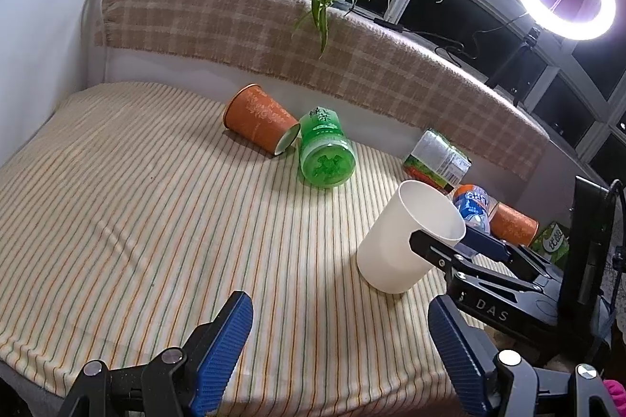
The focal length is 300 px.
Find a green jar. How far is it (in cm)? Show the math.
Position in the image: (327, 157)
Endpoints: (299, 157), (347, 138)
Apparent size = √((347 − 299)² + (157 − 138)²) = 52 px
Actual size ≈ 6.0 cm
Distance from the camera = focal length × actual size ÷ apparent size = 300 × 6.0 ÷ 52 = 34.6 cm
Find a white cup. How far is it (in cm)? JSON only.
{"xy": [388, 263], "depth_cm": 26.4}
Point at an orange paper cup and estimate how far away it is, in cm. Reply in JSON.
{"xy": [255, 116], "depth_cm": 33.7}
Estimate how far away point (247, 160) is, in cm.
34.9
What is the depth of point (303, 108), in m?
0.468
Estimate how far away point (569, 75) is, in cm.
111.4
